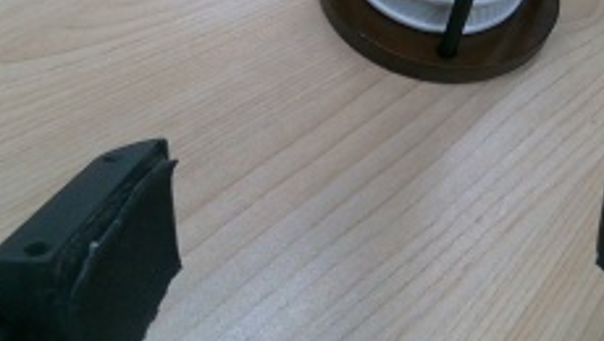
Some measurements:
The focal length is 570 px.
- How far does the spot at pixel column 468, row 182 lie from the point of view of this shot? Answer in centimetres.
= 20.6
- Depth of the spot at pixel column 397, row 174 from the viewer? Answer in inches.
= 8.1
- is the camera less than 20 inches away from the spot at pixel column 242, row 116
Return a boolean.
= true
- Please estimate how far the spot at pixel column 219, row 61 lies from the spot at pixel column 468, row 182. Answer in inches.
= 4.3
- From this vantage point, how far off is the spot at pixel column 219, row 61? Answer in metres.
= 0.229
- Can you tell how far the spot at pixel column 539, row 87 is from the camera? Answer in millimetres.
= 230
